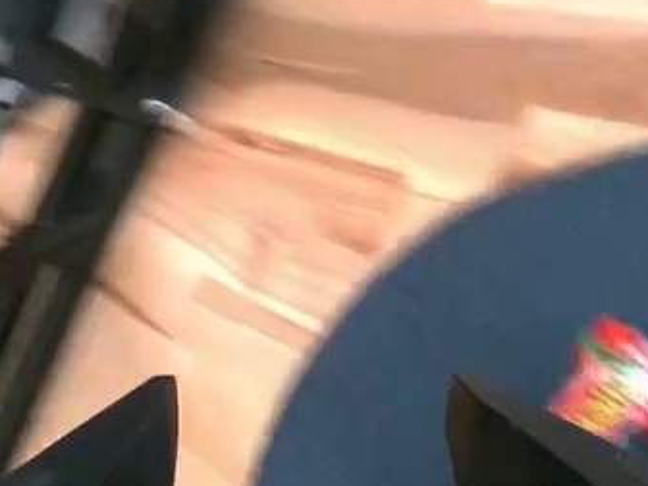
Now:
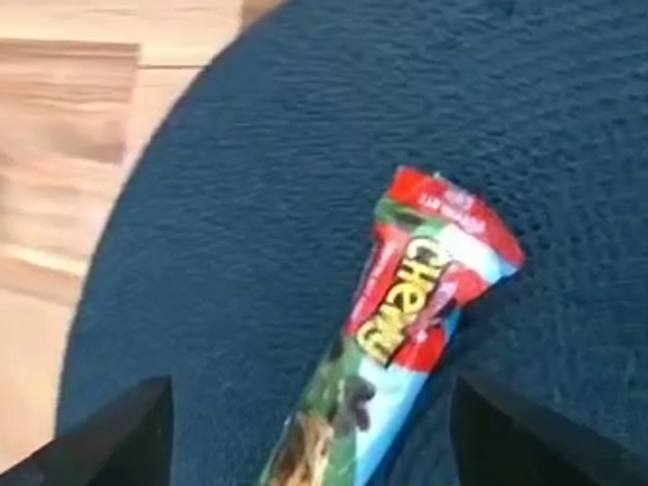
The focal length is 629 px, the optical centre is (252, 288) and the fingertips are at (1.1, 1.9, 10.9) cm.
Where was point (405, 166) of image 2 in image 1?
[606, 314]
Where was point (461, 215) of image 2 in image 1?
out of view
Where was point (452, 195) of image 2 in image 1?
[645, 346]
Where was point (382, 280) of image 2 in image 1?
[578, 392]
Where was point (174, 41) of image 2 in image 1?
[435, 179]
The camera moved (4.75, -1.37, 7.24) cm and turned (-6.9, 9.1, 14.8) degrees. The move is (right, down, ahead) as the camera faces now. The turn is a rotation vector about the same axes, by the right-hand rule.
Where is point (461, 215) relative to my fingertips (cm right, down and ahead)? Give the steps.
Same point in image 1: out of view, so can't triangulate
Depth ≈ 15.8 cm
Right of the camera = (x - centre x) × depth / focal length = (461 - 252) × 15.8 / 629 = 5.2 cm
Down from the camera = (y - centre y) × depth / focal length = (215 - 288) × 15.8 / 629 = -1.8 cm
Offset = (right, down, depth) - fingertips = (5.2, -1.8, 15.8) - (1.1, 1.9, 10.9) = (4.1, -3.7, 4.9) cm
Between the fingers? no
